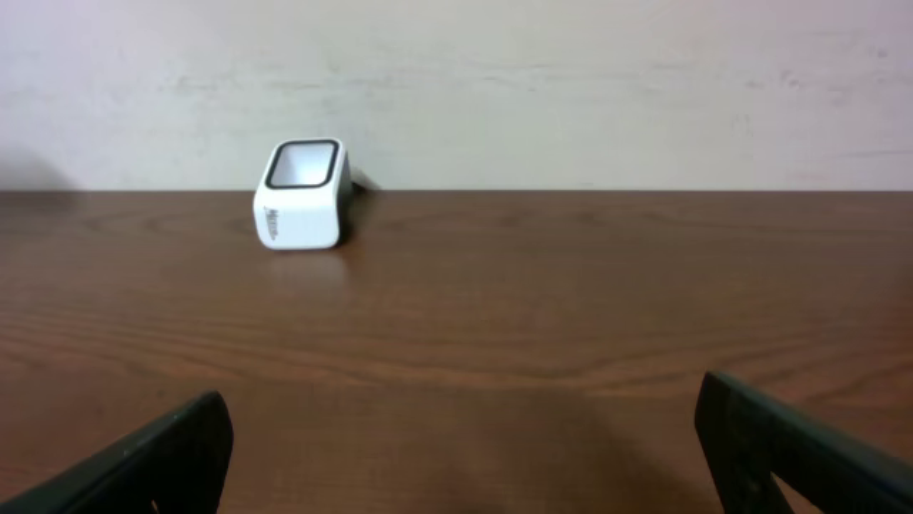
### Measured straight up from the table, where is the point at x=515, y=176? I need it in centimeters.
1.8

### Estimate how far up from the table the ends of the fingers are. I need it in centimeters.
16.7

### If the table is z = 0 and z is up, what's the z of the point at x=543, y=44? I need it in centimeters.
17.5

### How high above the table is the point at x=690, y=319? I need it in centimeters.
0.0

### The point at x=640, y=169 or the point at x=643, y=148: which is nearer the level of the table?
point at x=640, y=169

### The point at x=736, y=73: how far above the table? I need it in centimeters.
14.0

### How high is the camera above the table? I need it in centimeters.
24.6

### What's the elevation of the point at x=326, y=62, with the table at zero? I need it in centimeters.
16.4

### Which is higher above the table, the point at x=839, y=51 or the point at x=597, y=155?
point at x=839, y=51

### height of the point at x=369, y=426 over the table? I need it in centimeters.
0.0

